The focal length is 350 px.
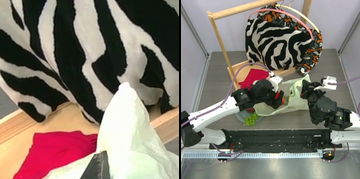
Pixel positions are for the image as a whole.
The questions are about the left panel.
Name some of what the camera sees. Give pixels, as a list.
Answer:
- bag [141,146]

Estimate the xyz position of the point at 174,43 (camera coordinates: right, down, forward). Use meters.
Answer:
(0.114, -0.060, 0.458)

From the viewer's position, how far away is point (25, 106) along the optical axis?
689 millimetres

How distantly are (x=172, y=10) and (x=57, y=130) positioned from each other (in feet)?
1.22

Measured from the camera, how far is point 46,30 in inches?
21.33

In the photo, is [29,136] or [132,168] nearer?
[132,168]

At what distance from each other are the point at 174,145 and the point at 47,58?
0.26m

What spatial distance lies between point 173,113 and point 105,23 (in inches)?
7.73

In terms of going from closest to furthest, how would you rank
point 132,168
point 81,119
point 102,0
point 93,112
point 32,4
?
point 132,168
point 102,0
point 32,4
point 93,112
point 81,119

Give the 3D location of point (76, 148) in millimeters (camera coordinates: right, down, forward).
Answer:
(-22, 101, 585)

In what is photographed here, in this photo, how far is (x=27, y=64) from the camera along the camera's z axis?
2.157 ft

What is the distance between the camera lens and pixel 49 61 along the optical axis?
1.936 ft

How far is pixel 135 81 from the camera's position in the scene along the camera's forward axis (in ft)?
1.71

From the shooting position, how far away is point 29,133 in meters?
0.74

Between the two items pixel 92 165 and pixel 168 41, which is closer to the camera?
pixel 92 165

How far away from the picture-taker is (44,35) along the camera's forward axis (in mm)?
549

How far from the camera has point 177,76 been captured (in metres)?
0.49

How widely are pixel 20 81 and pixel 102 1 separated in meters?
0.28
